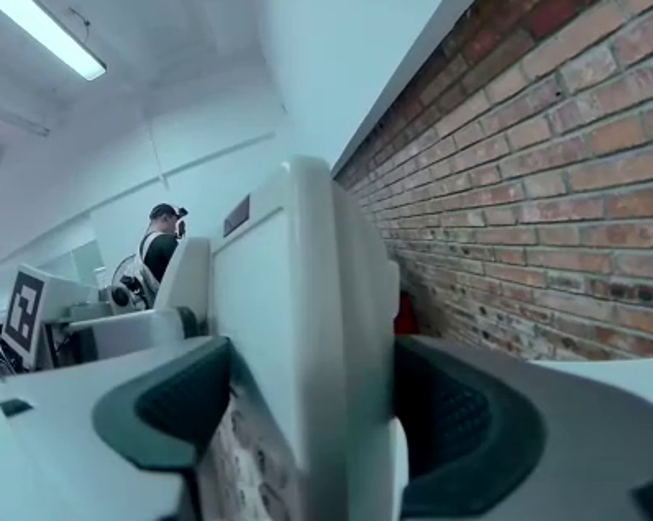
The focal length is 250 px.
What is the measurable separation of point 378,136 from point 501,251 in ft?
2.394

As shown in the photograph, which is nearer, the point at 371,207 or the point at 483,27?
the point at 483,27

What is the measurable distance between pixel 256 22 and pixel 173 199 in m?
1.909

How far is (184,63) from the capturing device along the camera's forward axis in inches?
69.06

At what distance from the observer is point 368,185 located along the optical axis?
4.696 ft

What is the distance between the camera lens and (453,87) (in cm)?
52.0

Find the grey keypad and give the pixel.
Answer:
(260, 489)

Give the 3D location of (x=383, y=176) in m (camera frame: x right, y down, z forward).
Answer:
(0.290, -0.419, 1.185)

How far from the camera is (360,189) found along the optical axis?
1.609 meters

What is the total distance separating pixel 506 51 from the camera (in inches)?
13.24

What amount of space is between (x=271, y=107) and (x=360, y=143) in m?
1.554

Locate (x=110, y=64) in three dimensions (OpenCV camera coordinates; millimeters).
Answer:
(-1941, -1677, 1313)

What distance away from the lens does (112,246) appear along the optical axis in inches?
81.13

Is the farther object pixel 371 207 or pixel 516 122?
pixel 371 207

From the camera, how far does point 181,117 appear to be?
199.3cm

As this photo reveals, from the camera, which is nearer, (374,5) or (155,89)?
(374,5)

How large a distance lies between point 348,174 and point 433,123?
1069 millimetres

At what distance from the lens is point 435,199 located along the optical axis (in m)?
0.857
